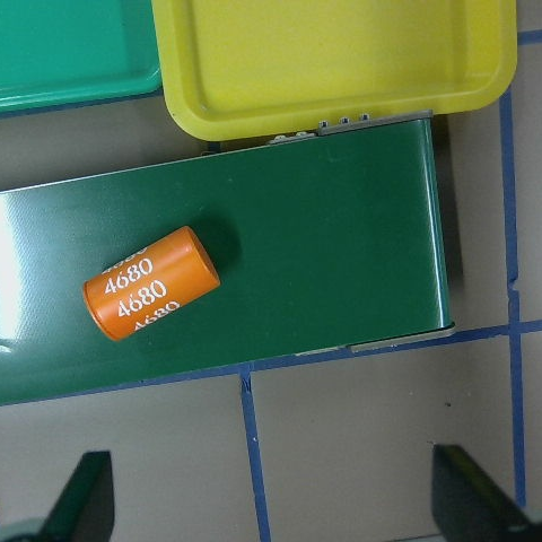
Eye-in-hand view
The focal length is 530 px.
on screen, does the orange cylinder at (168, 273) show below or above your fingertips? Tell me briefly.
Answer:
In the photo, the orange cylinder at (168, 273) is above the fingertips.
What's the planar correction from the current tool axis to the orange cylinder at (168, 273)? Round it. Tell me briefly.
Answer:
About 0.05 m left and 0.04 m up.
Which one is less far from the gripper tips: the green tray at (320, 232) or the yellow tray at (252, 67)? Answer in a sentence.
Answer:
The green tray, it's closer.
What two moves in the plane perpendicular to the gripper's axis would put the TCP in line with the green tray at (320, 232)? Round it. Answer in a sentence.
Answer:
Shift 0.05 m right and 0.06 m up.
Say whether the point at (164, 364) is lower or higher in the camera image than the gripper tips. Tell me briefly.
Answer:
In the camera image, the point at (164, 364) appears higher than the gripper tips.
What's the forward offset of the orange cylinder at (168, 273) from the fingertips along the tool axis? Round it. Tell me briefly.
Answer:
0.19 m.
